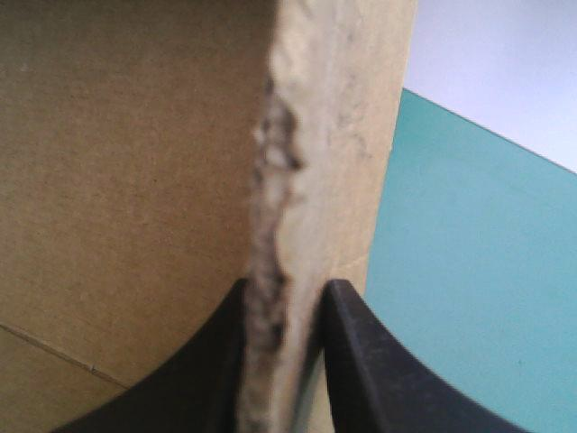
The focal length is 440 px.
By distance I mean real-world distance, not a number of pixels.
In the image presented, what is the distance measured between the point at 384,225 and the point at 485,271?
0.099 meters

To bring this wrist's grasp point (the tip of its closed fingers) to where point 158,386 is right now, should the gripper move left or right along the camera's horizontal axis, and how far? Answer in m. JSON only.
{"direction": "left", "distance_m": 0.022}

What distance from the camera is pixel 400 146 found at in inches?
18.76

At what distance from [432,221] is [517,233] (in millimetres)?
80

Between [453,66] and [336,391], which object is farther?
[453,66]

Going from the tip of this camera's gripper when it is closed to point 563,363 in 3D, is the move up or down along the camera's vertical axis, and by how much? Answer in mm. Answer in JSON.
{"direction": "down", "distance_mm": 108}

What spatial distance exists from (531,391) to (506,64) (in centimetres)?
35.2

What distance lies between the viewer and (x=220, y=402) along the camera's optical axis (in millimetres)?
66

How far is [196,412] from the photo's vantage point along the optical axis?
0.063 metres

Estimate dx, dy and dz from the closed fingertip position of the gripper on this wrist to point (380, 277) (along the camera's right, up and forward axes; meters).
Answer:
(0.084, -0.043, 0.288)

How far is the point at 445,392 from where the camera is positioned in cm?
7.1

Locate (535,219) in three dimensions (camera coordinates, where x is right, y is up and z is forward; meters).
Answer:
(0.239, -0.023, 0.435)

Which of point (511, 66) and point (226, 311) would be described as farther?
point (511, 66)

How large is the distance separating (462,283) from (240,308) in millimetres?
354

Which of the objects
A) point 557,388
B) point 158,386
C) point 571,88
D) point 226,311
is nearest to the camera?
point 158,386

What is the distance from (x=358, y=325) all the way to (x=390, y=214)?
1.169 ft

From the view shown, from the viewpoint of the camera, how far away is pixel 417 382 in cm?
7.4

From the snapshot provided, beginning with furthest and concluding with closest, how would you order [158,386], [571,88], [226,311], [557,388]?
[571,88] → [557,388] → [226,311] → [158,386]

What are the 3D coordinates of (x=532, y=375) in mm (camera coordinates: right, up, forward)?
(202, -149, 371)

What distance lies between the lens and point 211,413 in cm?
6.3

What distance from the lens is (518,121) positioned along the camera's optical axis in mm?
485

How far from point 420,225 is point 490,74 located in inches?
8.43

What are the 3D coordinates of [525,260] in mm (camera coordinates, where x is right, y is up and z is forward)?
(220, -60, 416)

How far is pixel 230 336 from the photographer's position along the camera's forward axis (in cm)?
8.8

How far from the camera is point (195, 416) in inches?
2.43

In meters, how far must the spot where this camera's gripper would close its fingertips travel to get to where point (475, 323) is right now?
0.323
